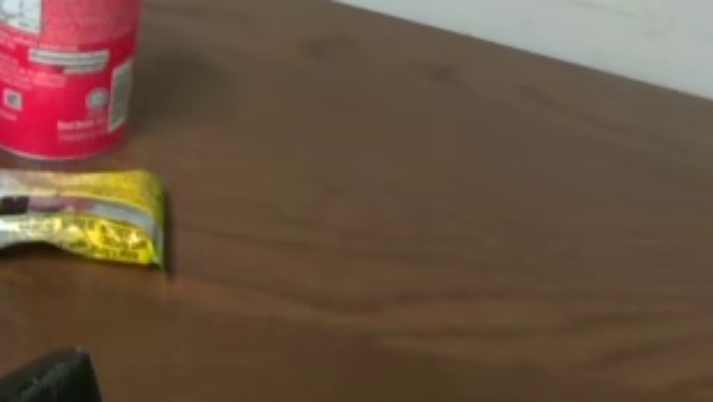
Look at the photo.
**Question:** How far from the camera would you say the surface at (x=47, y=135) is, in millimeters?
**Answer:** 365

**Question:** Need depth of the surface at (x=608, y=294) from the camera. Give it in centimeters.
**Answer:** 39.1

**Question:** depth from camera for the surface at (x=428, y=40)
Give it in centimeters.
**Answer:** 58.9

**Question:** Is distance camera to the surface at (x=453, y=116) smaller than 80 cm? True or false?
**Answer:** True

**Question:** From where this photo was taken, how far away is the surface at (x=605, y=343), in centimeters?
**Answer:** 36.2

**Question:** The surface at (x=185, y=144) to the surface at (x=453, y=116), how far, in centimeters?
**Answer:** 18.4

